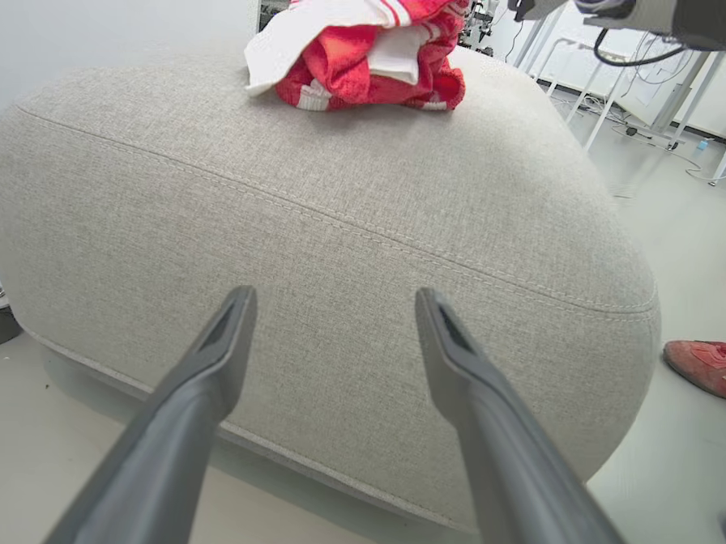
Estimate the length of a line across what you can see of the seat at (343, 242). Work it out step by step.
Actual span ≈ 48.4 cm
Opposite edges: (18, 102), (652, 375)
Span in the image = √((652 - 18)² + (375 - 102)²) = 690 px
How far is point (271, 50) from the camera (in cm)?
29.8
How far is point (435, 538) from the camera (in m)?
0.422
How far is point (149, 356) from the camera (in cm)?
32.1
